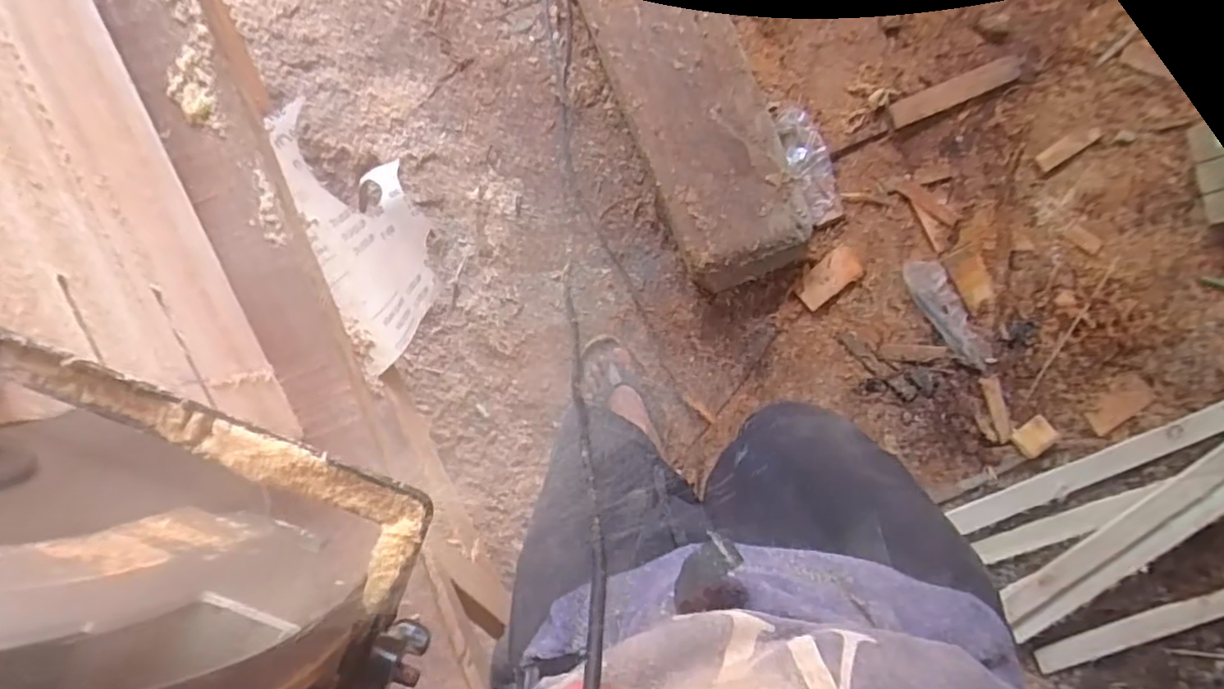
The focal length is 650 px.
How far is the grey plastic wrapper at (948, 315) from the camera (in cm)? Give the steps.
Edges: (915, 259), (982, 371)
Physical size: about 24.0 cm
Apparent size = sqrt((982 - 915)^2 + (371 - 259)^2) = 131 px
Distance from the camera = focal length * physical size / apparent size = 650 * 24.0 / 131 = 119.1 cm
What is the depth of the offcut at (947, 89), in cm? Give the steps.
Edges: (889, 119), (1023, 63)
Physical size: about 26.4 cm
Apparent size = sqrt((1023 - 889)^2 + (119 - 63)^2) = 145 px
Distance from the camera = focal length * physical size / apparent size = 650 * 26.4 / 145 = 118.3 cm
